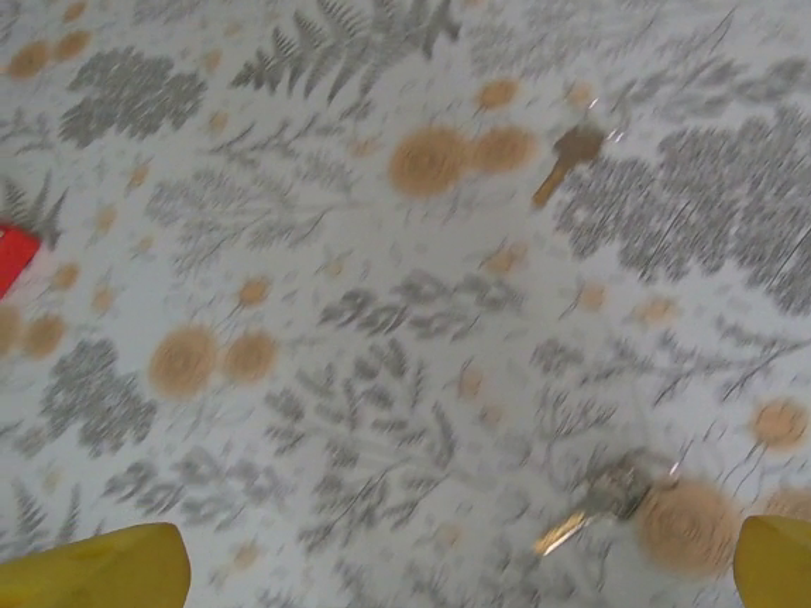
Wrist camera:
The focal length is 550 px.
Operator: In a horizontally flipped copy of this photo, which side would the red box-shaped plastic padlock near (20, 246) be on compared with the key near (581, 141), left or right?
Robot: Right
Operator: In a right-to-left scan of the image, is the red box-shaped plastic padlock near (20, 246) met after or before the midpoint?
Robot: After
Operator: Suppose you stand behind the camera facing the same way. Which shoulder, right or left, is the key near (581, 141) farther from?
Robot: Left
